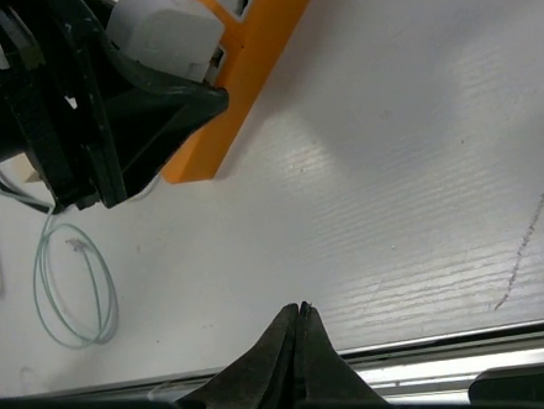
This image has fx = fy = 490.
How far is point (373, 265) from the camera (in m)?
0.27
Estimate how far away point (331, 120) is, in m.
0.27
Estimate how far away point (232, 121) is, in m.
0.29
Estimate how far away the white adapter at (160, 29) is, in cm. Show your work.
Real span ≈ 5.0 cm
Opposite edges: (111, 13), (215, 48)
Span in pixels = √((215 − 111)² + (48 − 13)²) = 110 px
Distance from the camera = focal length × real span / span in pixels = 490 × 5.0 / 110 = 22.3 cm
